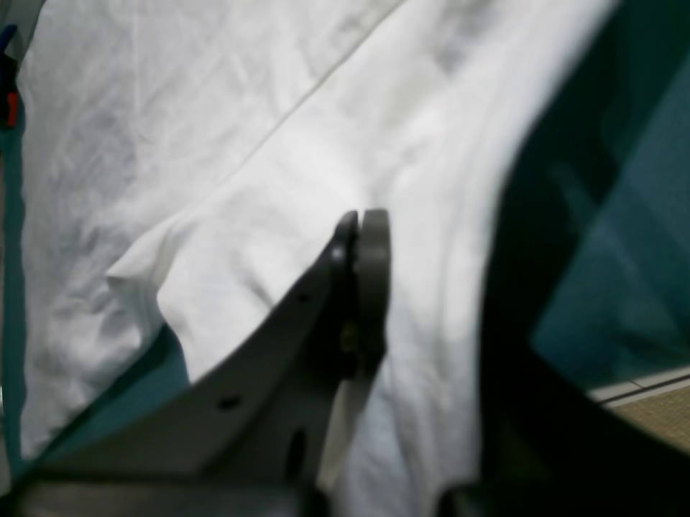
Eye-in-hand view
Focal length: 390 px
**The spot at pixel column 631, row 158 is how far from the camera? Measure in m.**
0.094m

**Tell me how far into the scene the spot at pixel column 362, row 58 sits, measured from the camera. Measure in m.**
0.144m

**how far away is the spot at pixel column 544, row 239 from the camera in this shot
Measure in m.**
0.099m

